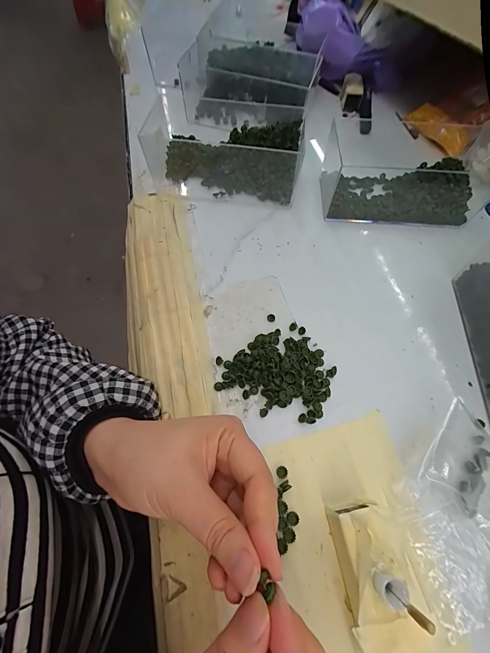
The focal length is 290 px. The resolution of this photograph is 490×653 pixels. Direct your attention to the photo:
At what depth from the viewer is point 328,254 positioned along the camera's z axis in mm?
332

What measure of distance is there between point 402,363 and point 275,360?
124 millimetres

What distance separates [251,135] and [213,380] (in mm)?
297

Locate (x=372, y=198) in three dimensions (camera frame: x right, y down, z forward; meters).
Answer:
(0.159, -0.160, 0.365)

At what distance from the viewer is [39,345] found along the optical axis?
287 mm

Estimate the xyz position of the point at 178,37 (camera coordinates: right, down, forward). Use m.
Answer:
(-0.121, -0.522, 0.526)

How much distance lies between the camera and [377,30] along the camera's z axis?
0.423 metres

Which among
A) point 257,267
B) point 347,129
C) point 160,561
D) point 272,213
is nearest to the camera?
point 160,561

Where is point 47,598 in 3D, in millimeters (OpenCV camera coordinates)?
(-125, 172, 184)

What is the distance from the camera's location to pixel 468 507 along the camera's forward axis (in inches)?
8.56

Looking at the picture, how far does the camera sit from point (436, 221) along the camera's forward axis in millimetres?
345

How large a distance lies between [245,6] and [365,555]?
93.4cm

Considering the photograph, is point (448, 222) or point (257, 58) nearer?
point (448, 222)

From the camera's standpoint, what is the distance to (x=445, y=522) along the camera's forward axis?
0.695 feet

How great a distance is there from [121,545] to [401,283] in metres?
0.404

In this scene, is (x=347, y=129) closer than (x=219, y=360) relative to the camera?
No

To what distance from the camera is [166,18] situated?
18.33 inches

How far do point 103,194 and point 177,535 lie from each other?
1355 millimetres

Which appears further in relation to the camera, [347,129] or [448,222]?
[347,129]

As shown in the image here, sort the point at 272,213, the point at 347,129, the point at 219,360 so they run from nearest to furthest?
1. the point at 219,360
2. the point at 272,213
3. the point at 347,129

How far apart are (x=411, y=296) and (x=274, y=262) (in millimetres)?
150

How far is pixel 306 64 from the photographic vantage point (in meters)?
0.412

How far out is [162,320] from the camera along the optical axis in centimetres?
28.2
